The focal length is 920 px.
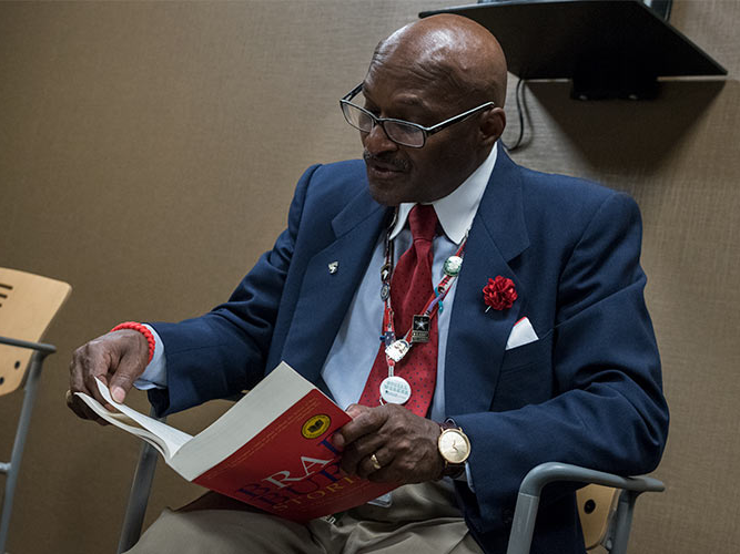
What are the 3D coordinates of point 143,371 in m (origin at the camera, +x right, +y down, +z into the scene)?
(-0.37, 0.16, 1.51)

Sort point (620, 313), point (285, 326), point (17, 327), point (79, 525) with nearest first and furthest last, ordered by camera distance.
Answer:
1. point (620, 313)
2. point (285, 326)
3. point (17, 327)
4. point (79, 525)

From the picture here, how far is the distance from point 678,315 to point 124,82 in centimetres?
206

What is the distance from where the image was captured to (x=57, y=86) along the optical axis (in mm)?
3395

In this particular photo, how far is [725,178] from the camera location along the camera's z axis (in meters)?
2.00

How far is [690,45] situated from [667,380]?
2.37ft

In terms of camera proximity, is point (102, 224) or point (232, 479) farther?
point (102, 224)

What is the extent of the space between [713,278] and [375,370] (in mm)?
860

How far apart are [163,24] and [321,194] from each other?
1576 mm

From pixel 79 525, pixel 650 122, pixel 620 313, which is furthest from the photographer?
pixel 79 525

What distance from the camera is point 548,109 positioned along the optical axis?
7.39ft

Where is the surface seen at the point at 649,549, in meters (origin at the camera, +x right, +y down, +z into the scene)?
(0.61, 0.60, 2.03)

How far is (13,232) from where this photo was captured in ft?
11.3

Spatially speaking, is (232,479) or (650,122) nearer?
(232,479)

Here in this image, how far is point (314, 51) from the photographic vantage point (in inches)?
108

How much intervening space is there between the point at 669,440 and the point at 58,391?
2.11 m

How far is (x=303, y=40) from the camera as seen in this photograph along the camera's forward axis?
2.76 meters

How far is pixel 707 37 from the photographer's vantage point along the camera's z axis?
205 centimetres

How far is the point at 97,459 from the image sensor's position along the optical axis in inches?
120

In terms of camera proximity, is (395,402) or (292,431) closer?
(292,431)

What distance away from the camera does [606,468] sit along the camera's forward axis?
4.52 feet

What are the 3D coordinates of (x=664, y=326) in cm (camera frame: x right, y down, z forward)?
(66, 11, 207)

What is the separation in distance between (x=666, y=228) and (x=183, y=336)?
112 cm
